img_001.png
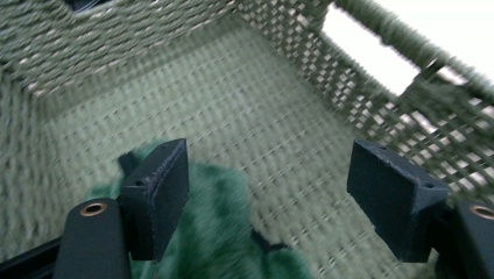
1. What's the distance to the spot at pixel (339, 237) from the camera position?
7.9 in
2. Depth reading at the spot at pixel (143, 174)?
2.8 in
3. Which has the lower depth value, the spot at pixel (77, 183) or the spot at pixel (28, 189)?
The spot at pixel (28, 189)
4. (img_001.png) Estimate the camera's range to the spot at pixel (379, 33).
6.1 in
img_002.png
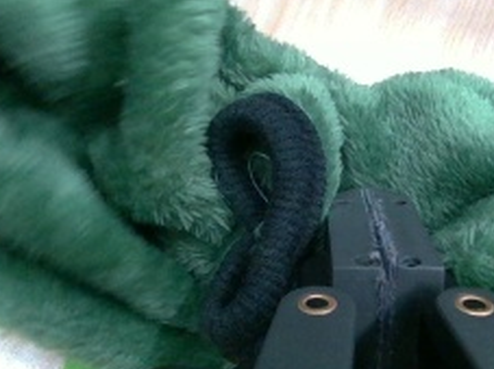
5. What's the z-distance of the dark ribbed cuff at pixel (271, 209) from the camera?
3.7 in
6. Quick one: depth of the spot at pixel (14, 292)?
3.6 in
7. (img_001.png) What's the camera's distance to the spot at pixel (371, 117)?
8.2 in
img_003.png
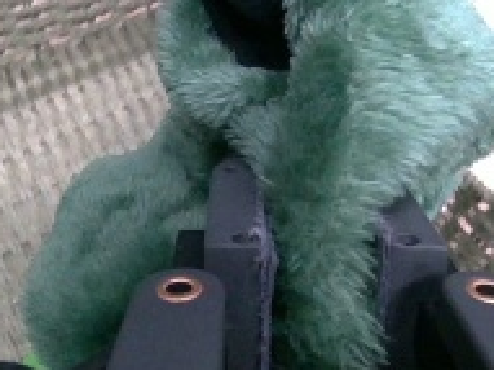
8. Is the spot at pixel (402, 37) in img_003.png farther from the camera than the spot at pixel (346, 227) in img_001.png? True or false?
False
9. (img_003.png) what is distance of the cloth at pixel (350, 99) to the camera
3.4 in
